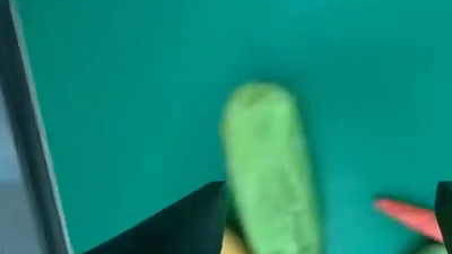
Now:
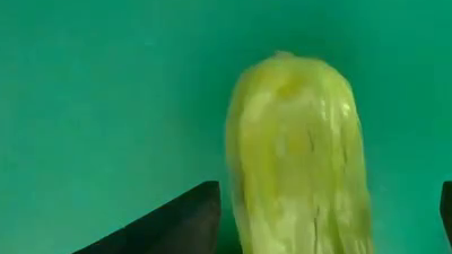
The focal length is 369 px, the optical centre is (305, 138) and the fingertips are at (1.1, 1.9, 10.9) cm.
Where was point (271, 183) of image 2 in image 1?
[245, 152]
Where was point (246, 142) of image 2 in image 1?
[231, 130]
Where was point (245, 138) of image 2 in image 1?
[231, 128]
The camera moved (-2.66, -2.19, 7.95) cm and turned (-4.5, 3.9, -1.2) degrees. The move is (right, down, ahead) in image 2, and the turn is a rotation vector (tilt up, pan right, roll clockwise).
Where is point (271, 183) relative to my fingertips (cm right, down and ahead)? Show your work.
Same point in image 1: (245, 152)
Lens distortion: small
Without the rotation = (245, 152) rotated by (4.5, -3.9, 1.2) degrees = (219, 121)
Disparity in y = 121 - 183 = -62 px
Pixels from centre = 121 - 138 = -17 px
Depth = (focal length * move down - pixels from centre * move ahead) / disparity = (369 * (-2.19) - (-17) * 7.95) / (-62) = (-808.11 - (-135.15)) / (-62) = -672.96 / (-62) = 10.9 cm
Right of the camera = (x - centre x) * depth / focal length = (271 - 305) * 10.9 / 369 = -1.0 cm
Down from the camera = (y - centre y) * depth / focal length = (183 - 138) * 10.9 / 369 = 1.3 cm
From the fingertips = (right, down, depth) - fingertips = (-1.0, 1.3, 10.9) - (1.1, 1.9, 10.9) = (-2.1, -0.6, 0.0) cm
Would the fingertips close on that exact spot? maybe
